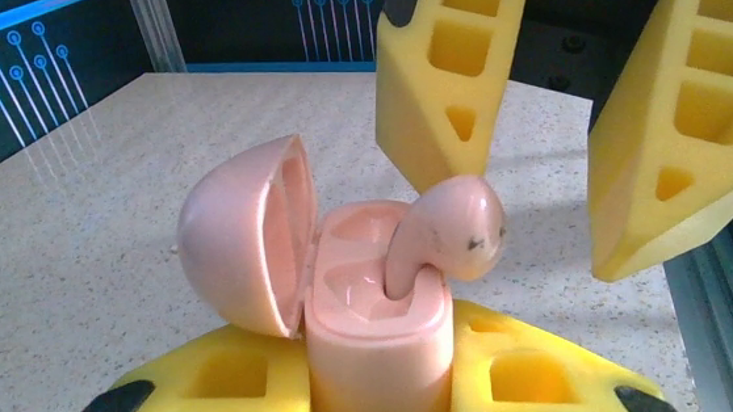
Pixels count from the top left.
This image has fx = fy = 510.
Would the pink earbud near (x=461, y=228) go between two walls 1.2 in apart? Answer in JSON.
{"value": true}

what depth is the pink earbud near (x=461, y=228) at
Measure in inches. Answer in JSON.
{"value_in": 2.7}

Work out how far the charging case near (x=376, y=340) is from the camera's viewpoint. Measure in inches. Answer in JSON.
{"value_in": 2.4}

